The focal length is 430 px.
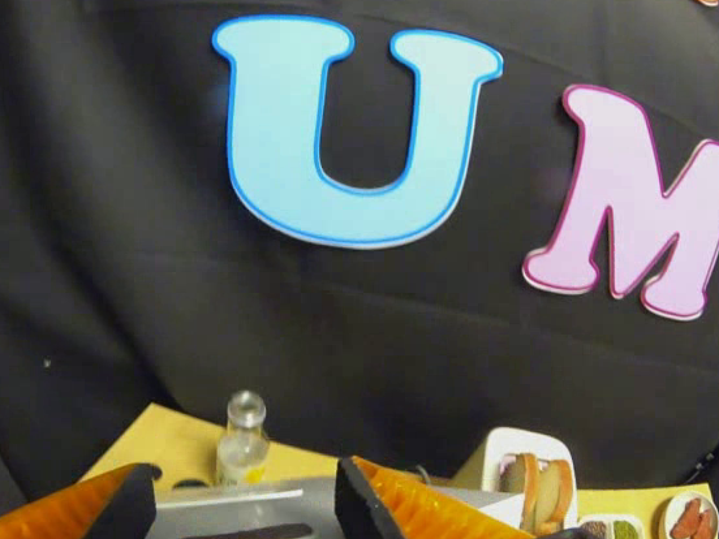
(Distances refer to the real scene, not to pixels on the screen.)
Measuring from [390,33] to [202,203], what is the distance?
32.8 cm

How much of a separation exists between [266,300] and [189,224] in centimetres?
14.6

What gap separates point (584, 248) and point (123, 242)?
0.602 m

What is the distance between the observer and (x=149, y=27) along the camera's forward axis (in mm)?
395

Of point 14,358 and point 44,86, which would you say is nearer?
point 44,86

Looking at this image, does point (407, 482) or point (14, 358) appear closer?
point (407, 482)

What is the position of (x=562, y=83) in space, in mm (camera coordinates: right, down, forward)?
(263, -247, 413)

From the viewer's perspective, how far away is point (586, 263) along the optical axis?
0.493 metres

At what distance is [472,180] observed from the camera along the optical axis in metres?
0.469

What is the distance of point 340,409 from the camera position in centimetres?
57.1

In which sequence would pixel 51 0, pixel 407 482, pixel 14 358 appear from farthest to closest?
1. pixel 14 358
2. pixel 51 0
3. pixel 407 482

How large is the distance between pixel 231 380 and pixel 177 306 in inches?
5.76

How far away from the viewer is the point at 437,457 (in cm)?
60.5

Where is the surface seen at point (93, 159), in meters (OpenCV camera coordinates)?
(-0.330, -0.170, 0.437)

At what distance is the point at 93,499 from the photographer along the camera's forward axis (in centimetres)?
8.9

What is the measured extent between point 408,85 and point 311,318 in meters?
0.343

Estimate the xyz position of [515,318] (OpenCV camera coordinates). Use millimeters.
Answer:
(210, 68, 523)

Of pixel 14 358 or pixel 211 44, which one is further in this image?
pixel 14 358

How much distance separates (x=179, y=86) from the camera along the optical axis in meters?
0.430

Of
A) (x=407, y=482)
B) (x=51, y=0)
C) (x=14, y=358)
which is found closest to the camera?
(x=407, y=482)

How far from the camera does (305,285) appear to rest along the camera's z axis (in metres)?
0.511

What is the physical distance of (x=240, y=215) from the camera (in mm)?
486

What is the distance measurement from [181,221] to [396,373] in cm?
36.1
